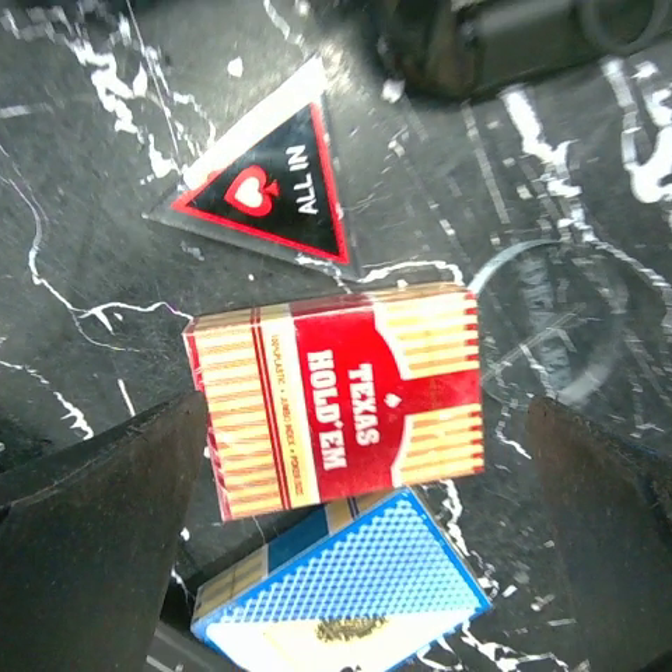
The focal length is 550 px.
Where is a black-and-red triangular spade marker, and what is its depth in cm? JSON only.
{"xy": [261, 192], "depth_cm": 16.8}
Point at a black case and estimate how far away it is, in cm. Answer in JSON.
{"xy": [472, 49], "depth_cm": 15.4}
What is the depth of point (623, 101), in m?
0.19
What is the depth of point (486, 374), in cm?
20.4
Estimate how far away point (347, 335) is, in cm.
17.1
